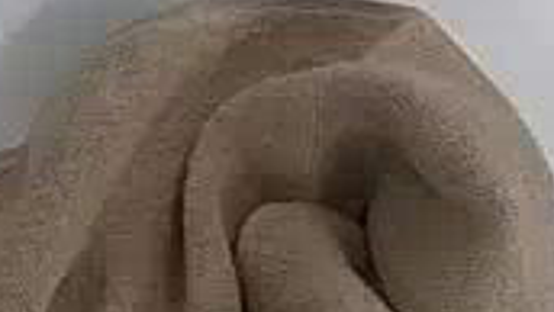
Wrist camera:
Please report the distance between the lens and the spot at (49,172). I need it in cm. Round it.

23 cm

How far back from the lens is the spot at (468,262)? I need it in cm. Round it.

25 cm

how far is the spot at (49,172) from the spot at (468,262) in real life
I need it in cm. Round it.

15 cm

What's the range from the camera to the spot at (256,287)? I need it in cm. Round it.

27 cm

how far away is the spot at (487,165) from the camera in this shot
I need it in cm. Round it.

26 cm

Judge whether the spot at (223,271) lies more than 58 cm away from the camera. Yes or no?

No

Which is closer to where the photo was taken from, the spot at (40,236) or the spot at (516,127)?

The spot at (40,236)

